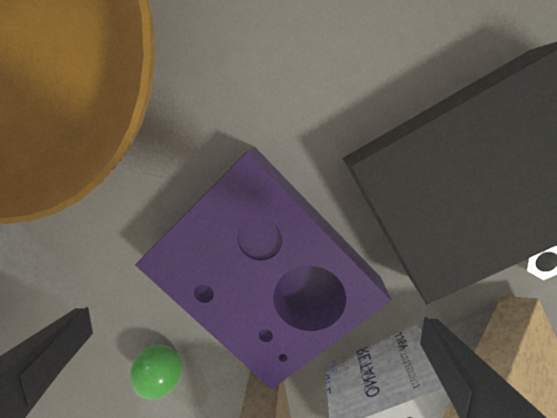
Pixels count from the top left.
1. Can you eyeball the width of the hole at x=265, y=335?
9 millimetres
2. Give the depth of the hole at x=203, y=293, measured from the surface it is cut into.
7 millimetres
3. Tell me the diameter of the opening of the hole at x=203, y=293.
12 millimetres
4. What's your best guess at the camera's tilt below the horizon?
74 degrees
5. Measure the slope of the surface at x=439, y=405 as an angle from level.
0 degrees
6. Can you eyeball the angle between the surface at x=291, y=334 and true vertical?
90 degrees
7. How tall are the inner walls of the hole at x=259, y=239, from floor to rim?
3 millimetres
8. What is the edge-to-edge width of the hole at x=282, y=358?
5 millimetres
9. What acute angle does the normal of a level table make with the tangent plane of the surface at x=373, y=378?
0 degrees
